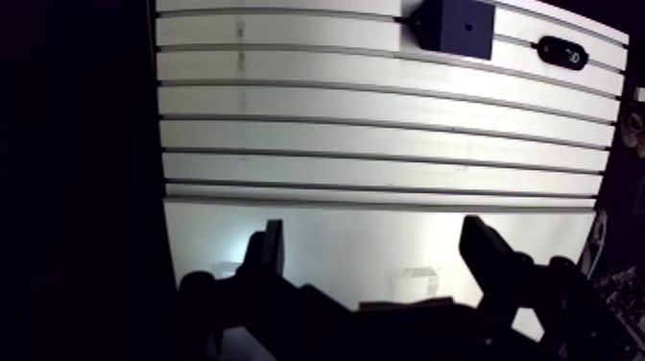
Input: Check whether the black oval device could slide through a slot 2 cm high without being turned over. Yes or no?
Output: no
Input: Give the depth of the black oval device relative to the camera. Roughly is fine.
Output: approximately 45 cm
